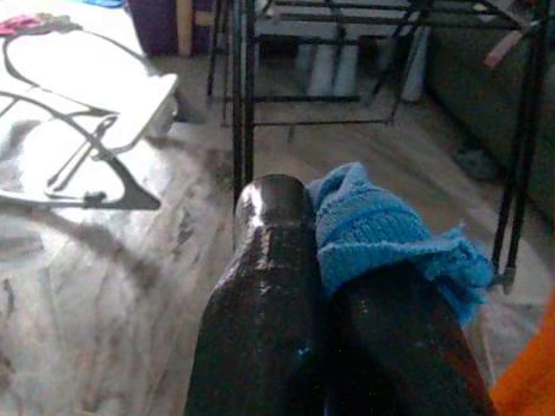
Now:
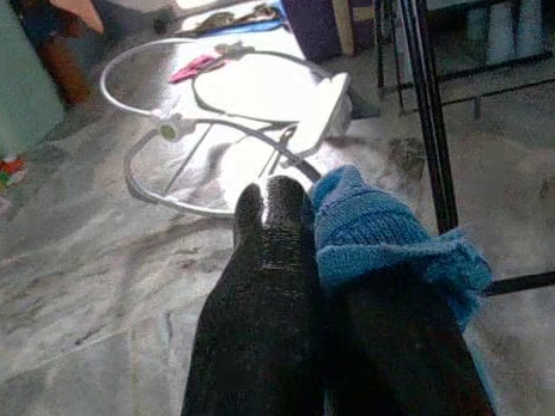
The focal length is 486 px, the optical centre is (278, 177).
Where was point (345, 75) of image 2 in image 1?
[175, 77]
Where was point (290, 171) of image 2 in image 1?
[99, 166]
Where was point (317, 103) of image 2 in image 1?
[142, 98]
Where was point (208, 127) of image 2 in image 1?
[12, 102]
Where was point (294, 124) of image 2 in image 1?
[115, 115]
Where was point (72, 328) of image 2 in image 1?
out of view
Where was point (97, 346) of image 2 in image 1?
out of view
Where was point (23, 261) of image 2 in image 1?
out of view
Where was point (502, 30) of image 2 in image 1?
[324, 68]
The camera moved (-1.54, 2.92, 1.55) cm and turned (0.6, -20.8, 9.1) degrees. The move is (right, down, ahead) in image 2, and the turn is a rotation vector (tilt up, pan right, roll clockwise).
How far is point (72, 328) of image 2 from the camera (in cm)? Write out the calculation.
Same point in image 1: out of view, so can't triangulate
Estimated depth ≈ 101.5 cm
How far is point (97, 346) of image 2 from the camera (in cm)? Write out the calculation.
Same point in image 1: out of view, so can't triangulate
Estimated depth ≈ 96.2 cm
